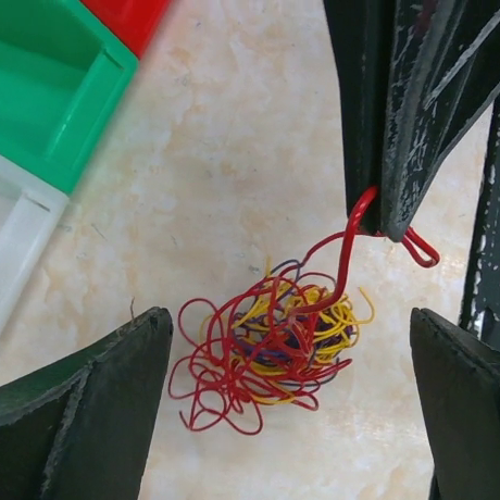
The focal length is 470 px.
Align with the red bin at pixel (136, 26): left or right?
left

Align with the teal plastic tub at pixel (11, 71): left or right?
left

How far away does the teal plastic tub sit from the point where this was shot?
377 mm

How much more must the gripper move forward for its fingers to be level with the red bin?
286 mm

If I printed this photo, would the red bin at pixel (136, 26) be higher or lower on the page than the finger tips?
higher

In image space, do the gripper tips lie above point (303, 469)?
yes

